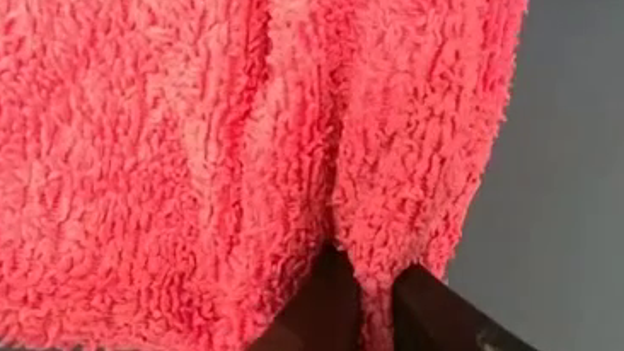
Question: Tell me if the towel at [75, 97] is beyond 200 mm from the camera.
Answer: No

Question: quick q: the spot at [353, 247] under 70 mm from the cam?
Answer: No

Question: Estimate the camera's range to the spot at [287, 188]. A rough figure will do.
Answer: The depth is 104 mm.

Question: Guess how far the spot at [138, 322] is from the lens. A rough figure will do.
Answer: Depth: 113 mm.

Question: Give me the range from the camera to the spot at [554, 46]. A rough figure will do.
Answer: The camera is 104 mm from the spot at [554, 46].

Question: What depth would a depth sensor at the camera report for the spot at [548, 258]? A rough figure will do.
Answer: It's about 107 mm away.

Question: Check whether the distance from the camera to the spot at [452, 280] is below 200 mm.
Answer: Yes

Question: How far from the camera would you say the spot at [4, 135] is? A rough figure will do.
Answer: Depth: 110 mm.

